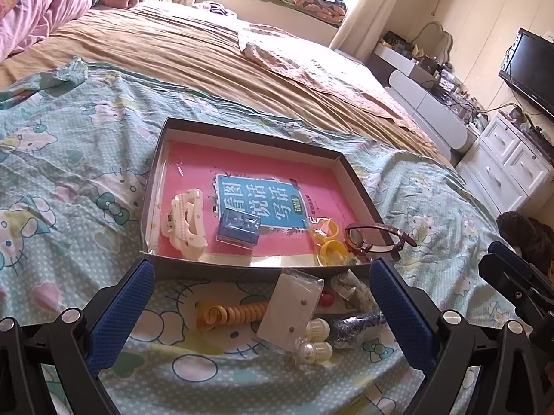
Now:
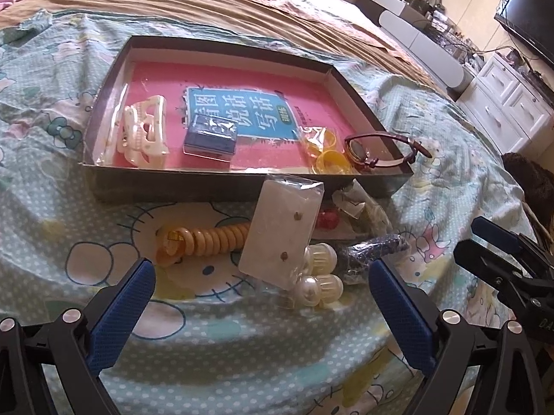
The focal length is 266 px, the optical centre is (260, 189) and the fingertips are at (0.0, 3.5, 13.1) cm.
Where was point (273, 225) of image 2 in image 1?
[285, 307]
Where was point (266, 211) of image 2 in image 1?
[280, 297]
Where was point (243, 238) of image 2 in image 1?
[262, 313]
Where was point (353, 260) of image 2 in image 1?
[342, 331]
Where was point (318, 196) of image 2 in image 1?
[318, 289]
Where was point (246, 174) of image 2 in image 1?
[266, 268]
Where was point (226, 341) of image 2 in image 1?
[246, 385]
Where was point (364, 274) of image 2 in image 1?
[350, 341]
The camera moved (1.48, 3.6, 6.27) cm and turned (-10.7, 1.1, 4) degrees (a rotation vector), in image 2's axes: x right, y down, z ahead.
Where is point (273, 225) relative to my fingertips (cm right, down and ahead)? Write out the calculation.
Match in image 1: (285, 307)
Lens distortion: too large to triangulate
Estimated depth ≈ 16.5 cm
Right of the camera = (x - centre x) · depth / focal length = (273 - 260) · 16.5 / 266 = 0.8 cm
Down from the camera = (y - centre y) · depth / focal length = (225 - 189) · 16.5 / 266 = 2.2 cm
Offset = (right, down, depth) - fingertips = (0.8, 2.2, 16.5) - (0.0, 3.5, 13.1) = (0.8, -1.3, 3.4) cm
Would the fingertips close on that exact spot? no
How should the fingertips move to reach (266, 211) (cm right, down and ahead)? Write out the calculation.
Match in image 1: (280, 297)
Lens distortion: too large to triangulate
Estimated depth ≈ 16.9 cm
Right of the camera = (x - centre x) · depth / focal length = (266 - 260) · 16.9 / 266 = 0.4 cm
Down from the camera = (y - centre y) · depth / focal length = (211 - 189) · 16.9 / 266 = 1.4 cm
Offset = (right, down, depth) - fingertips = (0.4, 1.4, 16.9) - (0.0, 3.5, 13.1) = (0.4, -2.1, 3.8) cm
Would the fingertips close on that exact spot? no
